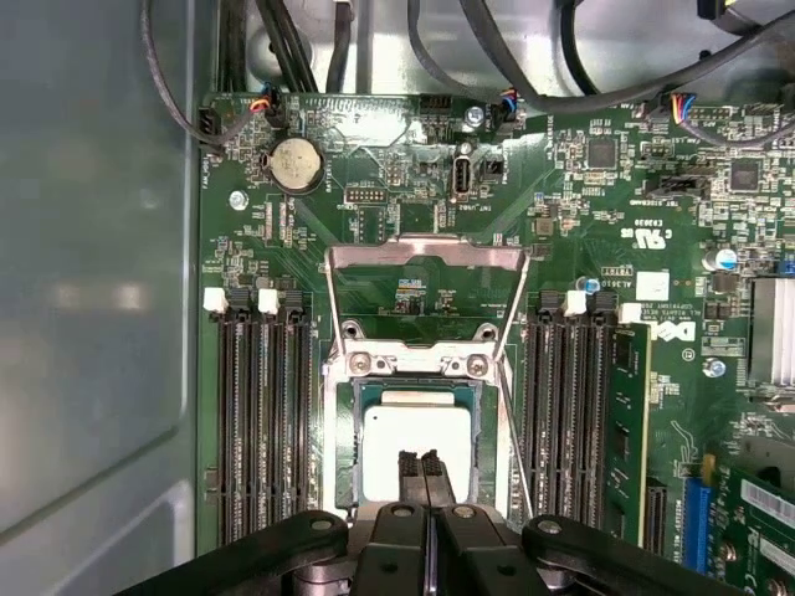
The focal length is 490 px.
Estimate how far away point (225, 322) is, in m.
0.195
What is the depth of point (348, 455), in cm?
20.4
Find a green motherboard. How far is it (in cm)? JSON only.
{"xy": [652, 235], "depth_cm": 20.2}
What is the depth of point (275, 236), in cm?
20.3
